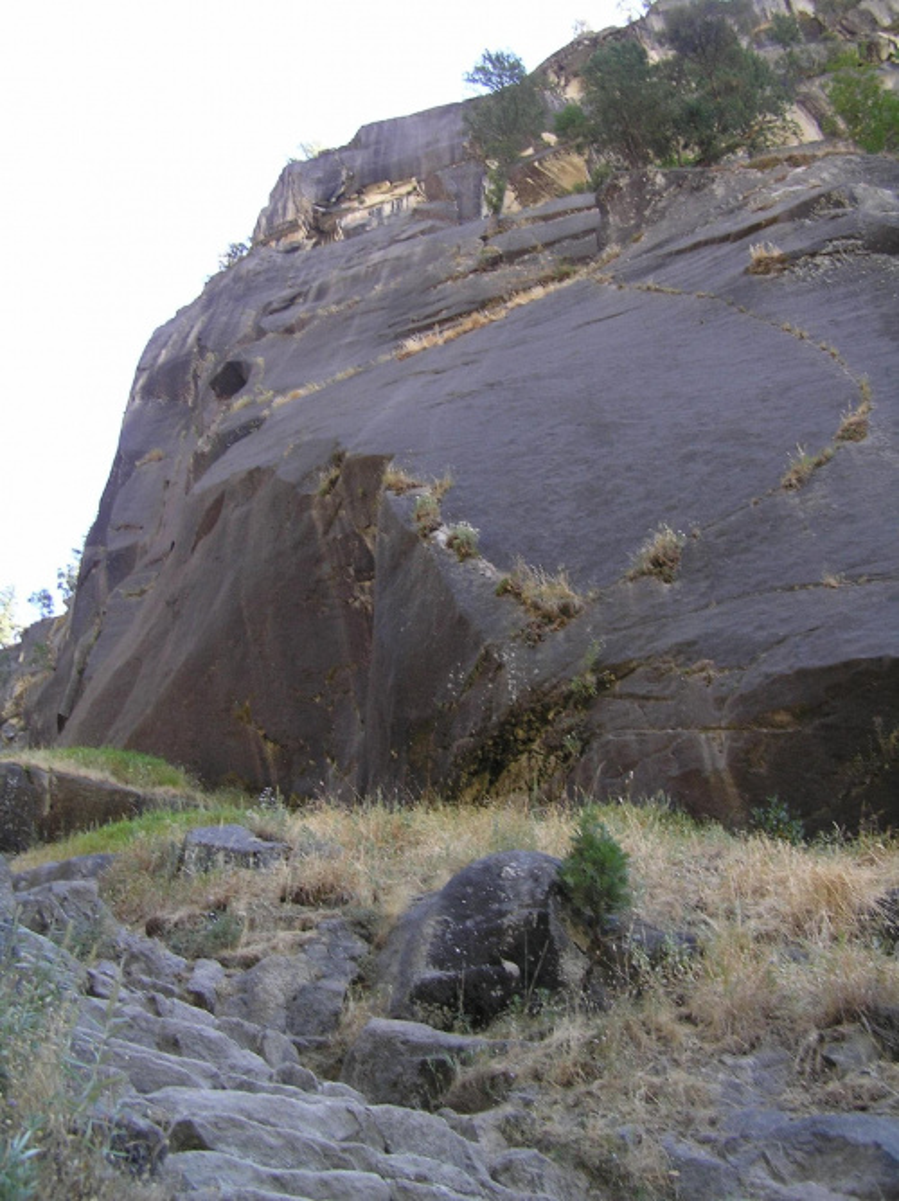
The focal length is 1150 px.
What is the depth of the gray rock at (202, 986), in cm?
616.2
